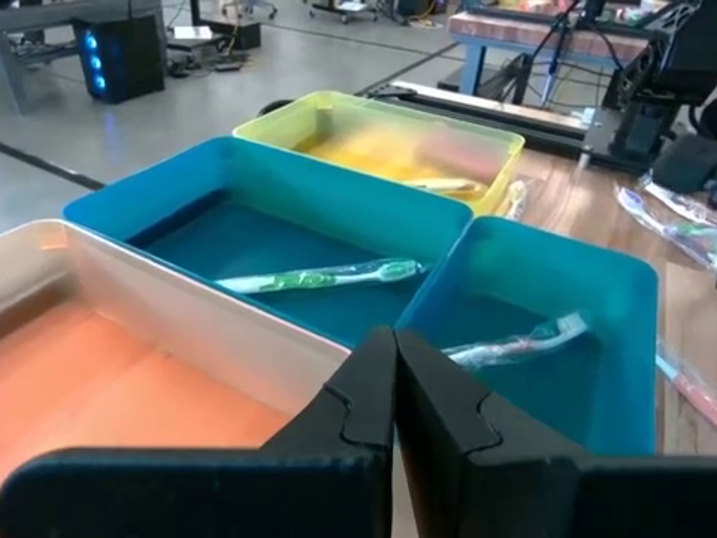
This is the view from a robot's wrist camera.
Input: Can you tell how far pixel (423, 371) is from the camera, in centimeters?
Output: Approx. 8.2 centimeters.
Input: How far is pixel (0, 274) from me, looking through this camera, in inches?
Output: Approx. 12.3 inches.
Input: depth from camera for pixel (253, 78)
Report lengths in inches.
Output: Approx. 148.0 inches.
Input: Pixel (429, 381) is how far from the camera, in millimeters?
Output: Approx. 78 millimeters.
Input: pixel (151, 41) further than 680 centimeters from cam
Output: No.
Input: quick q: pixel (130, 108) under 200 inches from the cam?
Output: Yes.
